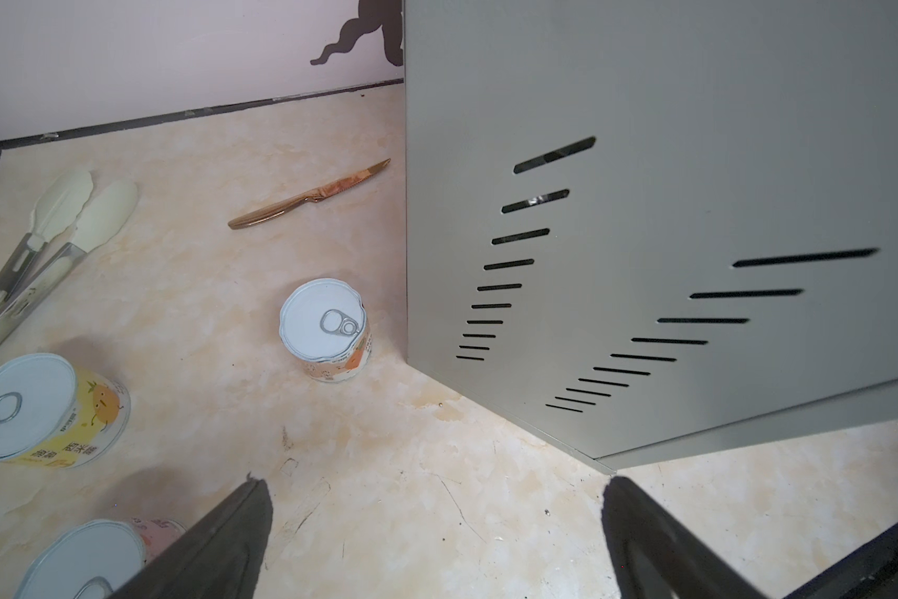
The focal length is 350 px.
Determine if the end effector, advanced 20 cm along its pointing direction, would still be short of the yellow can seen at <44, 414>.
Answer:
no
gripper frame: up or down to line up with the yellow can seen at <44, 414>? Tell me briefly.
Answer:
Shift down.
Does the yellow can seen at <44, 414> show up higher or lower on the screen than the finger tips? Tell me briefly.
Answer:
In the shot, the yellow can seen at <44, 414> appears higher than the finger tips.
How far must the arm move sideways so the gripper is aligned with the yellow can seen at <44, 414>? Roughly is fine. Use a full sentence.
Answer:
The off-center distance of the yellow can seen at <44, 414> from the gripper centerline is 29 cm left.
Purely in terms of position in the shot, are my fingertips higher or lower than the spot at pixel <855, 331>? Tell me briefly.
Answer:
The fingertips are lower in the shot.
